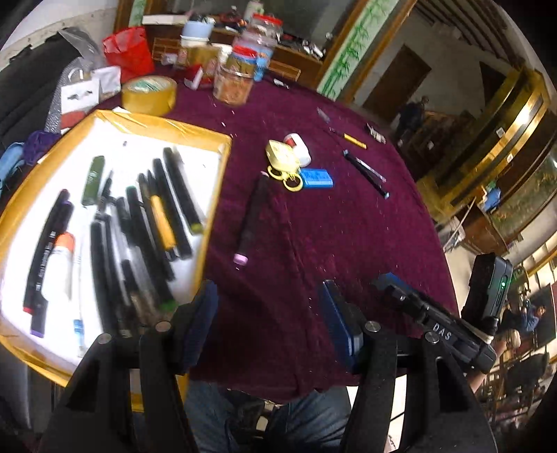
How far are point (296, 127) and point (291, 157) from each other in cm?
17.9

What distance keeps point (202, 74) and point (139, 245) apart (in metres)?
0.42

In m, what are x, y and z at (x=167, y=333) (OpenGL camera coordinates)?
(-0.038, -0.039, -0.068)

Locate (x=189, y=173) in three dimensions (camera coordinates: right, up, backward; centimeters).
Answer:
(-10.2, 7.2, -25.9)

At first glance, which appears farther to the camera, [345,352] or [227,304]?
[227,304]

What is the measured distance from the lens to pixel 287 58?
0.98m

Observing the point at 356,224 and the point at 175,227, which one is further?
the point at 356,224

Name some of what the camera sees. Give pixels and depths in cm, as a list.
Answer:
- tray [215, 195]: 20.0 cm
- pens [138, 223]: 18.4 cm

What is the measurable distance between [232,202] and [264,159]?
0.382 feet

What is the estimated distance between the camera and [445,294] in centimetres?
34.3

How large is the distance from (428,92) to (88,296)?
18.703ft

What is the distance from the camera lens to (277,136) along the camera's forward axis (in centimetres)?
40.0

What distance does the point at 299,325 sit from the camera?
21.0cm

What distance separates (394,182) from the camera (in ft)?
1.71

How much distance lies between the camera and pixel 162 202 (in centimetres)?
21.1

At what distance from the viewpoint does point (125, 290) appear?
0.490 feet

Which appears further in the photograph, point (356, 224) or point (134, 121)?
point (356, 224)

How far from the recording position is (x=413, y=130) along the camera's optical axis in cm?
252.7
